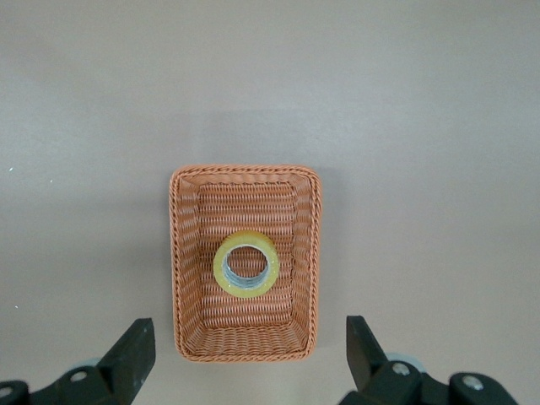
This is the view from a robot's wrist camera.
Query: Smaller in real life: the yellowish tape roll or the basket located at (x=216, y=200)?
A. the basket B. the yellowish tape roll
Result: B
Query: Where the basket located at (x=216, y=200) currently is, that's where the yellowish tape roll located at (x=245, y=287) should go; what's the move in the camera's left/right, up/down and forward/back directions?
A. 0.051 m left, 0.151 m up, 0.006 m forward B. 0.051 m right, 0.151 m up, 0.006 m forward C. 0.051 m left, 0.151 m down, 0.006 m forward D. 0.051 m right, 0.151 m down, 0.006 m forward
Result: A
